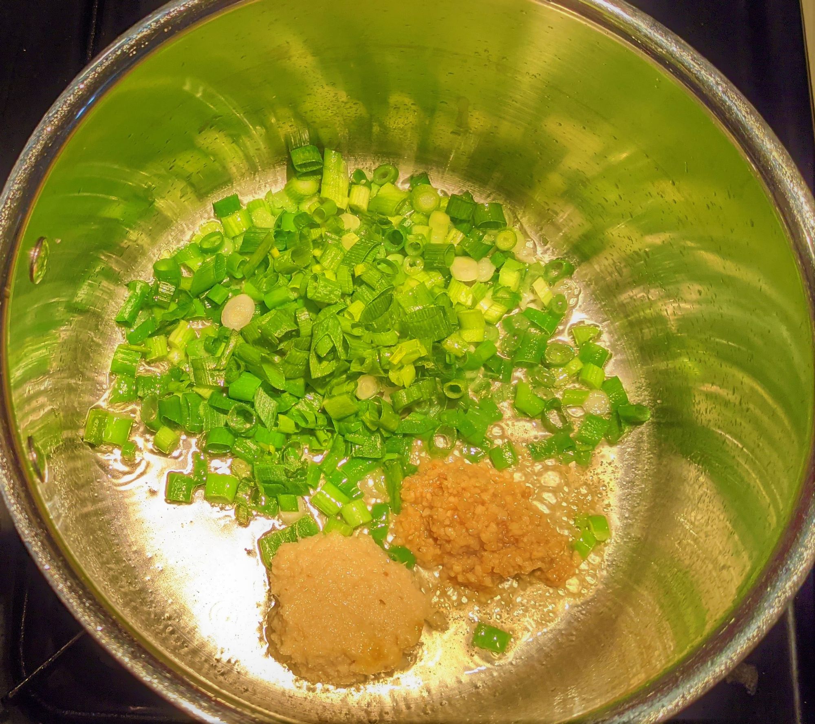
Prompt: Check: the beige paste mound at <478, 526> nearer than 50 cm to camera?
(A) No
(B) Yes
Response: (B)

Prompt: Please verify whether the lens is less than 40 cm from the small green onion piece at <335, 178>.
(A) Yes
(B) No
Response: (A)

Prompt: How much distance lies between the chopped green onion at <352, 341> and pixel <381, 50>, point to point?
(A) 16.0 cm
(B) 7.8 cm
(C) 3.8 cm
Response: (B)

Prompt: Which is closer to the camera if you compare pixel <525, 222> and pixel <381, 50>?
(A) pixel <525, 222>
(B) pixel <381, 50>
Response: (B)

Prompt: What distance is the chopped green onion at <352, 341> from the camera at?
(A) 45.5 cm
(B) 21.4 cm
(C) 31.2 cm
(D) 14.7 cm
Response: (B)

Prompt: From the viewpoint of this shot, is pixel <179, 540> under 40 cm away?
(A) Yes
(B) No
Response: (A)

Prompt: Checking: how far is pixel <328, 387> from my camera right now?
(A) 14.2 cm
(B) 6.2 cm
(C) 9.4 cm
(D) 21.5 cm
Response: (D)

